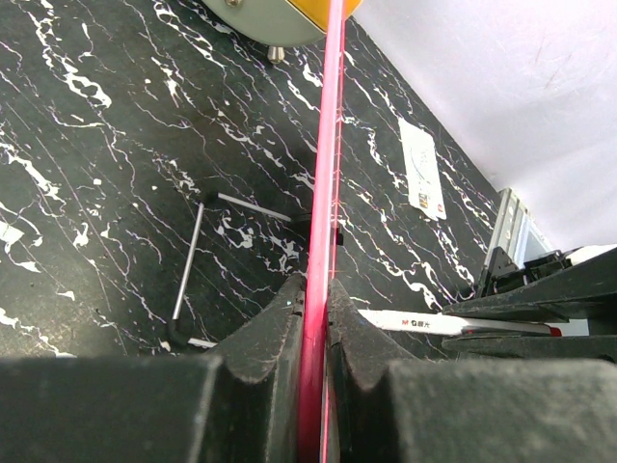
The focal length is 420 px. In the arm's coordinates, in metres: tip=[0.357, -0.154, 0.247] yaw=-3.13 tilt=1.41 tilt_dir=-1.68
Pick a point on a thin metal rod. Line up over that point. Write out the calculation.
Thin metal rod: at (224, 197)
Going straight down, the gripper lands at: (128, 376)
Error right in the picture ≈ 0.056 m
Error up in the picture ≈ 0.184 m
Picture right, in the arm's axes = (cos(yaw), sin(yaw)) = (cos(-3.13), sin(-3.13)) = (-1.000, -0.012)
Picture up, in the arm's axes = (-sin(yaw), cos(yaw)) = (0.012, -1.000)
Move = error right × picture right + error up × picture up = 0.056 × (-1.000, -0.012) + 0.184 × (0.012, -1.000) = (-0.054, -0.185) m
Goal = tip + move = (0.357, -0.154) + (-0.054, -0.185) = (0.303, -0.339) m
Length of the move = √((-0.054)² + (-0.185)²) = 0.193 m
Already lined up (within 0.02 m)? 0.193 ≥ 0.02, so no
